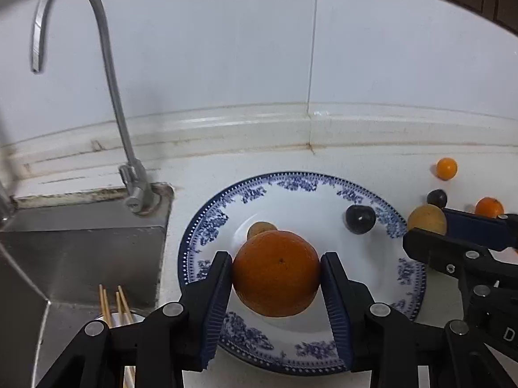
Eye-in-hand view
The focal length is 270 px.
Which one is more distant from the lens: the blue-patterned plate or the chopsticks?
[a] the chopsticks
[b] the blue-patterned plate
b

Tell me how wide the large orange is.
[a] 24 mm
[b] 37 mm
b

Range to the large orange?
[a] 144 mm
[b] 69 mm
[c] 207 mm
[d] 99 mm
d

